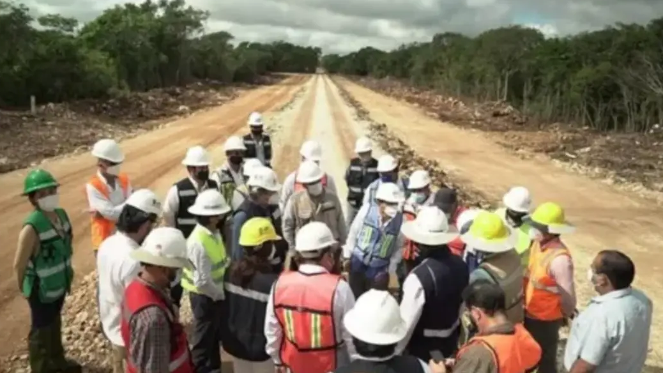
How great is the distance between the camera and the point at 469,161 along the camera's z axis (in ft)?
70.2

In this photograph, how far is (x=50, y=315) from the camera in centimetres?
545

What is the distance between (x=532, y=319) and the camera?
16.1 ft

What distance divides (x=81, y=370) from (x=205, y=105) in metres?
33.8

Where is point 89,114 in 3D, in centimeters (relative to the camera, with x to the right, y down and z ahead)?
(-994, -298, 2705)

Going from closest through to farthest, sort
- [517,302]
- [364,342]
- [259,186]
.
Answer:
1. [364,342]
2. [517,302]
3. [259,186]

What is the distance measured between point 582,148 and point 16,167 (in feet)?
60.4

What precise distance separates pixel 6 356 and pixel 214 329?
256 centimetres

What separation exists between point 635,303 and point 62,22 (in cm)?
3265

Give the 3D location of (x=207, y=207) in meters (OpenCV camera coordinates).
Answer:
(-0.94, 0.16, 5.02)

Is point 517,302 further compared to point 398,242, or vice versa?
point 398,242

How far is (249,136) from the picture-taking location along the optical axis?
9.64m

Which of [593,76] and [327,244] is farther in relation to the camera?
[593,76]

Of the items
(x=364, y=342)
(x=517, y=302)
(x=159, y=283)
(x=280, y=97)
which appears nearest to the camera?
(x=364, y=342)

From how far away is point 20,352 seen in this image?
659cm

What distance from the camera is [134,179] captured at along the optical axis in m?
15.6

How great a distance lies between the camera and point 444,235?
416 cm

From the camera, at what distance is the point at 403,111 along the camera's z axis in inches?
1587

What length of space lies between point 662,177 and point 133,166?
1446 cm

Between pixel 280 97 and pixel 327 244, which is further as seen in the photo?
pixel 280 97

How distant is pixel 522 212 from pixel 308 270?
2291 millimetres

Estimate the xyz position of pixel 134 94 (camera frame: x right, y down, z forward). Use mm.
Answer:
(-10679, -4968, 35710)

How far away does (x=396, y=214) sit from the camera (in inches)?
232
